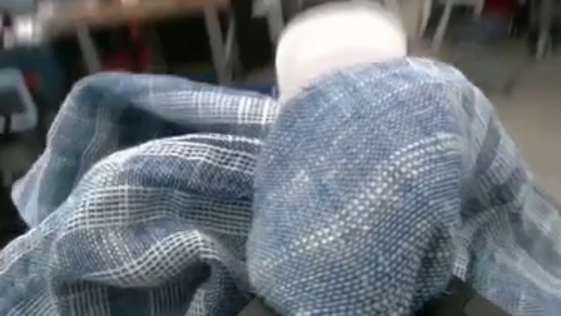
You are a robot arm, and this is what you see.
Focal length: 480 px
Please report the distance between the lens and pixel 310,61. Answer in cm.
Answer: About 149.1 centimeters
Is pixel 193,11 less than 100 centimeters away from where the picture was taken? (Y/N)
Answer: N
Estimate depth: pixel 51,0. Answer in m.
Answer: About 2.381 meters
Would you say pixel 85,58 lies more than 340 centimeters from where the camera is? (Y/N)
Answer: N
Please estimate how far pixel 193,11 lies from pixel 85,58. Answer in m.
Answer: About 0.554 meters
